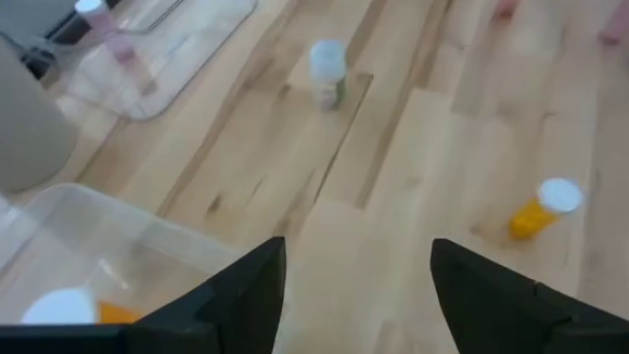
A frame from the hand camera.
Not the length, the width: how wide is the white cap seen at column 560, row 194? approx. 2.8 centimetres
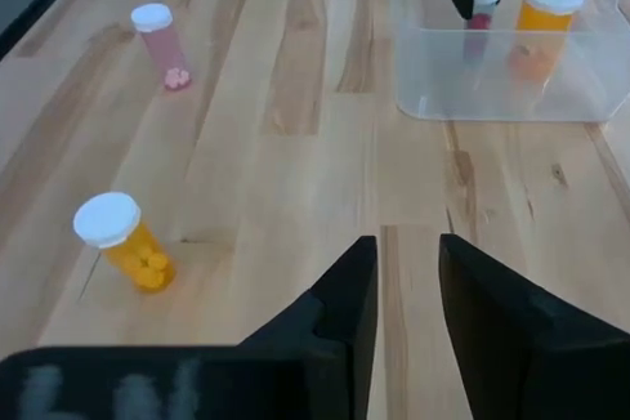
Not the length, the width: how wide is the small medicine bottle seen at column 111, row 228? approx. 2.3 centimetres
